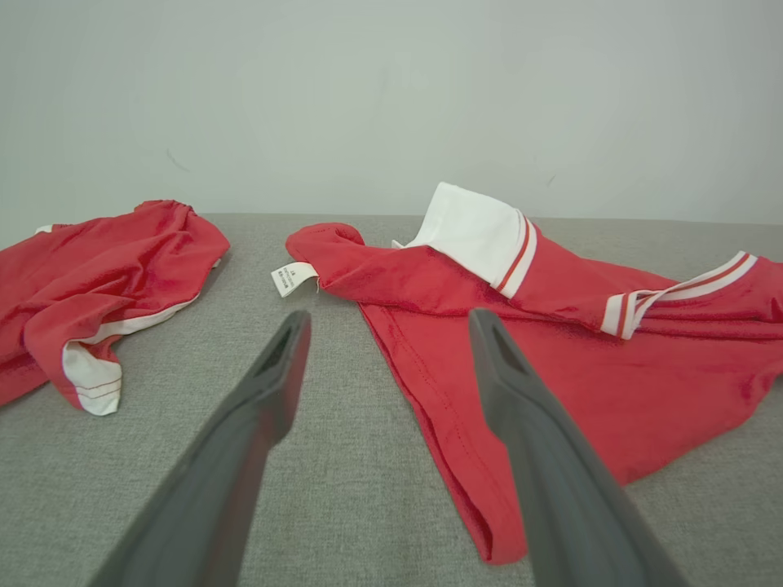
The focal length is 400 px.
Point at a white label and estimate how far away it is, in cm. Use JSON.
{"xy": [292, 274], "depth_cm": 28.8}
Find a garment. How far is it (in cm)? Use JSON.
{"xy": [13, 324], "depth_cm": 22.1}
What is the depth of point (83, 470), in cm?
18.8
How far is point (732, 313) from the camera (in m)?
0.26
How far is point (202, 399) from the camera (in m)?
0.22
